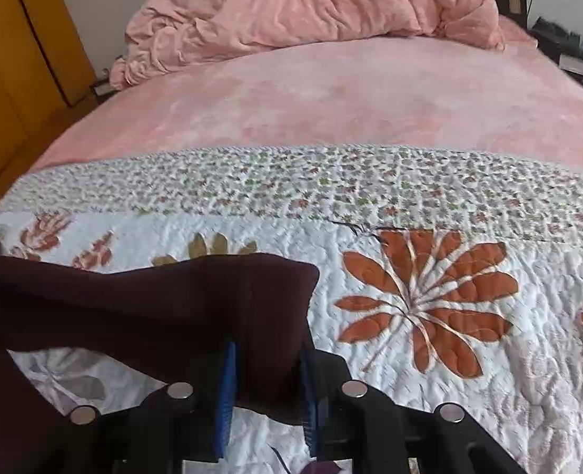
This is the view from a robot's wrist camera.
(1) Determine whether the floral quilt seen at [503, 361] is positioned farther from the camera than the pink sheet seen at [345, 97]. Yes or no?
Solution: No.
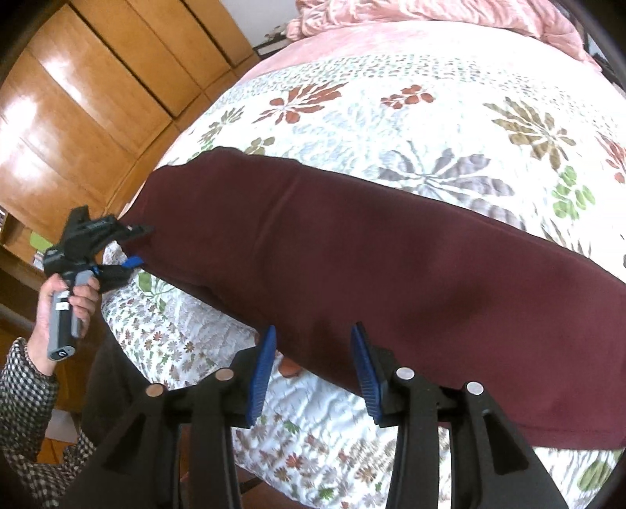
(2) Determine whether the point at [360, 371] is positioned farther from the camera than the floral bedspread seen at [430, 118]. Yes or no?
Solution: No.
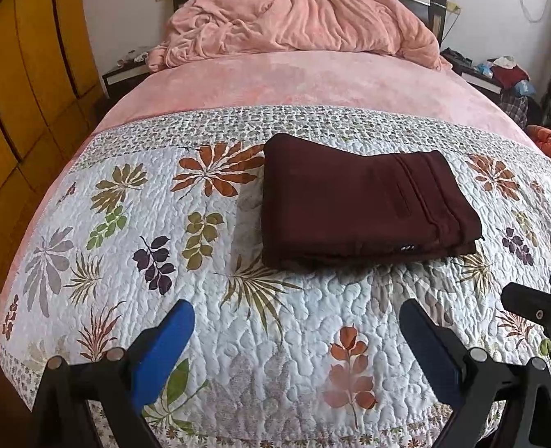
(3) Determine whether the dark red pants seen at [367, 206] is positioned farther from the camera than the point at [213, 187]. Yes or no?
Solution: No.
